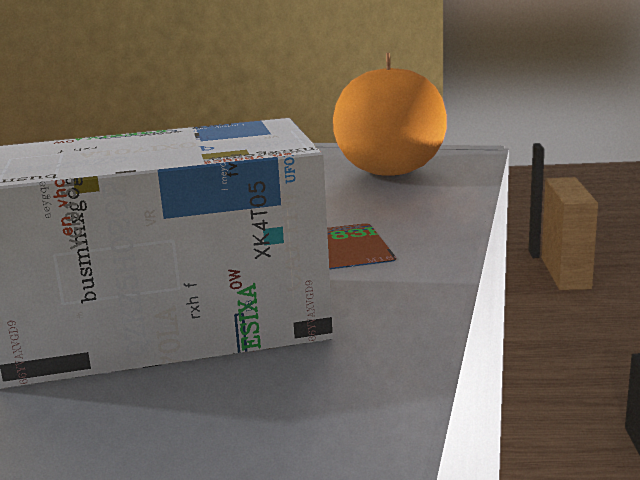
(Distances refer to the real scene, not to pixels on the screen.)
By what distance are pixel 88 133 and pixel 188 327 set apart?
345.5 centimetres

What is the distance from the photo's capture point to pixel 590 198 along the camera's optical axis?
10.702ft

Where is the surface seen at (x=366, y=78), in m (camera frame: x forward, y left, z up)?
(0.497, -0.028, 0.097)

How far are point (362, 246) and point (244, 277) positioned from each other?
0.117m

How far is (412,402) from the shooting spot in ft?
0.892

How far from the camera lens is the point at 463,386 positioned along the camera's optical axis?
0.304 m

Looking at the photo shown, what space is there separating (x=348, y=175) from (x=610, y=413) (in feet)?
7.365

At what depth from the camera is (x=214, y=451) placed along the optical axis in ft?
0.826

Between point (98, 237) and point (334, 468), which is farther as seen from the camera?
point (98, 237)

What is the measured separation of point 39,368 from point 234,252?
0.081 metres

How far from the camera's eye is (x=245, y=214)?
29.1 centimetres

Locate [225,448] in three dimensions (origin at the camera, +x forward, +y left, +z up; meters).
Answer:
(0.253, 0.029, -0.064)

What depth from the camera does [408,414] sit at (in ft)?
0.871

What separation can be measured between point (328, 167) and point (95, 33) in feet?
10.598

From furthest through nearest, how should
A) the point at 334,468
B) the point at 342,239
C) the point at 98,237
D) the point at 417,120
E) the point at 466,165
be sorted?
the point at 466,165
the point at 417,120
the point at 342,239
the point at 98,237
the point at 334,468

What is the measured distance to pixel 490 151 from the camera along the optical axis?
1.843ft

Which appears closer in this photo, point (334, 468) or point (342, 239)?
point (334, 468)

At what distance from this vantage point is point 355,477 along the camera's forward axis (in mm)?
236

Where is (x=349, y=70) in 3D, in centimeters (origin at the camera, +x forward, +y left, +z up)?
(486.1, -17.4, 100.0)

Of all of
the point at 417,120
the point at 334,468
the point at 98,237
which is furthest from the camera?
the point at 417,120

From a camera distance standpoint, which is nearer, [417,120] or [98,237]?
[98,237]

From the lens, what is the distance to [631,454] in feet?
7.610

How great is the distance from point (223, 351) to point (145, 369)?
0.029 m
